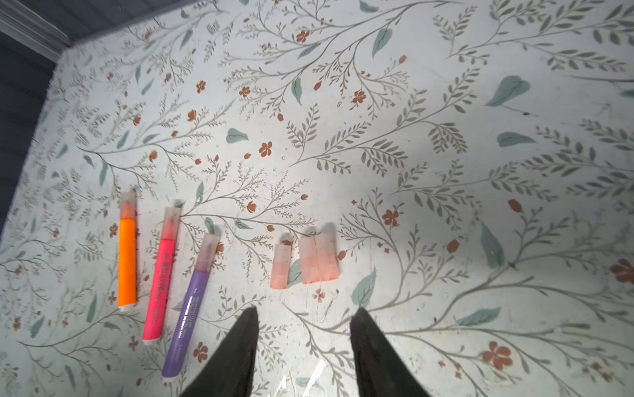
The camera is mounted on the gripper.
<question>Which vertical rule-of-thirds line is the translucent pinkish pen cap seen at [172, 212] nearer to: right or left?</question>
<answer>left</answer>
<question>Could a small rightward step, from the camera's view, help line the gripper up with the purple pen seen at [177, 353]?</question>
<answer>no</answer>
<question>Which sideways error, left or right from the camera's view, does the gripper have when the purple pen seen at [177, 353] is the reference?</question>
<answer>right</answer>
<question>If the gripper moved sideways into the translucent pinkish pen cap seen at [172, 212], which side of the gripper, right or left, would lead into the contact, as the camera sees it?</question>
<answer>left</answer>
